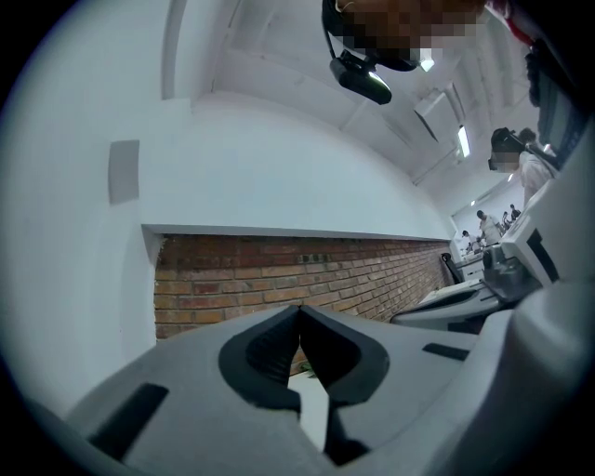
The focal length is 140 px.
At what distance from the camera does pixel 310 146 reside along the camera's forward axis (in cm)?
107.4

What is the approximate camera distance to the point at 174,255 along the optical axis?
19.60 inches

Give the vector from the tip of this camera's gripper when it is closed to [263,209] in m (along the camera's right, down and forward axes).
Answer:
(-0.166, -0.177, 0.507)

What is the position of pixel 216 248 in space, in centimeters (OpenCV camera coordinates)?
(-38.3, 5.5, 59.7)

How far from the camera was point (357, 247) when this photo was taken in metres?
1.009

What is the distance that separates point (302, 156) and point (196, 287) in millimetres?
1029

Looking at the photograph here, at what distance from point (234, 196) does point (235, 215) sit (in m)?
0.098

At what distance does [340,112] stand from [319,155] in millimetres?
1202

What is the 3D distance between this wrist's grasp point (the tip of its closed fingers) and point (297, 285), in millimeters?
612

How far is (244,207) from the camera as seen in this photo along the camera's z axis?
0.577 metres

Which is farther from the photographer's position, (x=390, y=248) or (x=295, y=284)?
(x=390, y=248)

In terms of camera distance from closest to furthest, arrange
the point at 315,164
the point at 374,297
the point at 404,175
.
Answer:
the point at 374,297
the point at 315,164
the point at 404,175

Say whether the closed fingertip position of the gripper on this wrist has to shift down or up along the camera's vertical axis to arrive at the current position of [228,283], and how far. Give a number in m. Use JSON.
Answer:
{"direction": "down", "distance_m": 0.149}

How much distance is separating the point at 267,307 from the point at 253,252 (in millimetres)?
269

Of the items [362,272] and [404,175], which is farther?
[404,175]

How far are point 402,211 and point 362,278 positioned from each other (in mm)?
1102

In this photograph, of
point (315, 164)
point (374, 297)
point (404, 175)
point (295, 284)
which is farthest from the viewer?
point (404, 175)

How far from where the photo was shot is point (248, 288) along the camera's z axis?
58.8 cm

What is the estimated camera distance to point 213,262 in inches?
22.34

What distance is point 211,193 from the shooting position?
0.532 m

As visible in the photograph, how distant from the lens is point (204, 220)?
479 millimetres

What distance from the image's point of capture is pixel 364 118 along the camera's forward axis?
1596 mm

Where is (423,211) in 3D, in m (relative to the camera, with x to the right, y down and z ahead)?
(2.298, -0.469, 2.049)

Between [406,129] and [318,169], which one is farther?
[406,129]

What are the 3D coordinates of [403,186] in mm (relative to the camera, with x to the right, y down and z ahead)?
(1837, -883, 2023)

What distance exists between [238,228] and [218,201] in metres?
0.146

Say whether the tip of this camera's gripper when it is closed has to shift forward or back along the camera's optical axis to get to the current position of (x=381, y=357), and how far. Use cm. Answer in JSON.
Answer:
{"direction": "back", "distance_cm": 6.6}
